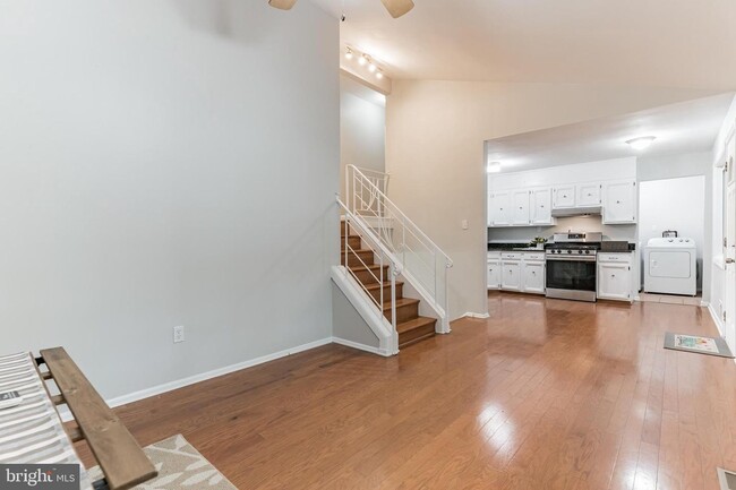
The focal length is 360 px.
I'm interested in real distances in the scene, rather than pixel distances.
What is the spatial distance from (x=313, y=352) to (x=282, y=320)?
1.46 ft

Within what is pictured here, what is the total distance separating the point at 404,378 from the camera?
9.37 feet

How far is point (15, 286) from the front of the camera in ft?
6.75

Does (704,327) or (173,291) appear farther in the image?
(704,327)

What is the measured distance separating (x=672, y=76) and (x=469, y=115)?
7.22 ft

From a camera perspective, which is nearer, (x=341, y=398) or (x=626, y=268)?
(x=341, y=398)

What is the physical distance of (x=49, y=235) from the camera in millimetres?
2162

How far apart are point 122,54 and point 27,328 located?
183 cm

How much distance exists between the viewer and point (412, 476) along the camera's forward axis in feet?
5.53

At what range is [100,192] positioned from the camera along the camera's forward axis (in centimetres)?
234

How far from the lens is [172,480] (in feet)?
5.45

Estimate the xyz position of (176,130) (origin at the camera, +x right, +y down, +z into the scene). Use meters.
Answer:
(-1.43, -0.85, 2.69)

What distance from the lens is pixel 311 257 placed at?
12.1 feet

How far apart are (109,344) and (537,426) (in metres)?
2.76

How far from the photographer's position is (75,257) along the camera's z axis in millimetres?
2252

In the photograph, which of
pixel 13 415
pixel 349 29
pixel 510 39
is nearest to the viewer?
pixel 13 415

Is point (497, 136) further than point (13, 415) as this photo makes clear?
Yes

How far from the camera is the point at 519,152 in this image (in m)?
5.65

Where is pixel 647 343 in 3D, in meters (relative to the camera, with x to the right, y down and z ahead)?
(2.90, 1.02, 3.74)

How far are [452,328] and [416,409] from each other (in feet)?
7.12

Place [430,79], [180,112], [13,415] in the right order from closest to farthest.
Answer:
[13,415] < [180,112] < [430,79]

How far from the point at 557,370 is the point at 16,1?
4.47m

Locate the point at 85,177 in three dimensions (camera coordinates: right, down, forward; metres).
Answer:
(-1.79, -0.43, 2.28)
